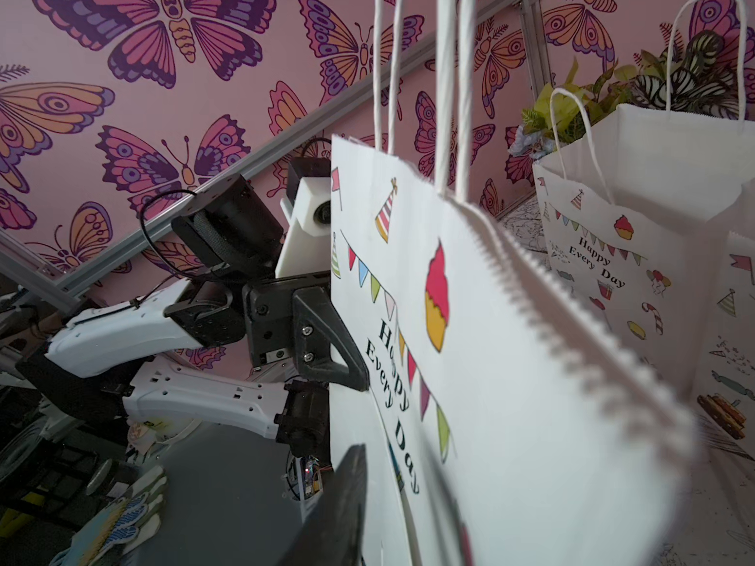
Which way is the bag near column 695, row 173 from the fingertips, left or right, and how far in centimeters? right: 31.0 centimetres
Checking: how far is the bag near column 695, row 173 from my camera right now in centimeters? 37.2 centimetres
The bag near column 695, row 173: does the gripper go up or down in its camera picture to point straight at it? up
